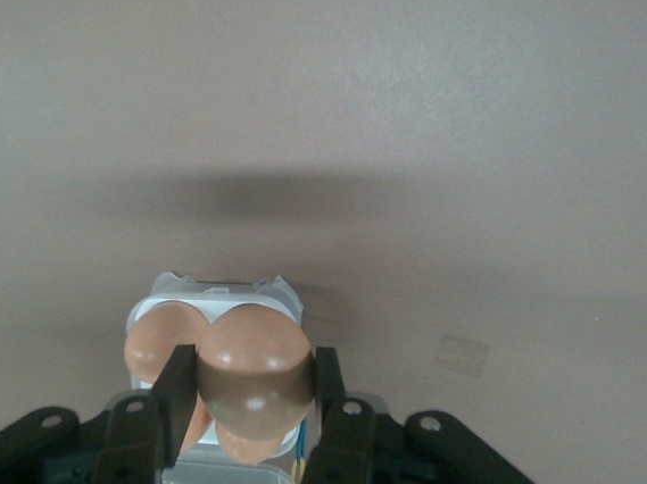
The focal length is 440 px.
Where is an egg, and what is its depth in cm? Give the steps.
Location: (245, 450)
Endpoints: (217, 440), (274, 452)
Apparent span = √((274 - 217)² + (452 - 440)²) = 58 px
Actual span ≈ 2.3 cm
Depth = focal length · actual span / apparent span = 440 · 2.3 / 58 = 17.4 cm
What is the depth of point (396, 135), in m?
0.254
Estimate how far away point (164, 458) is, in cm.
12.1
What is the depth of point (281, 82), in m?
0.257
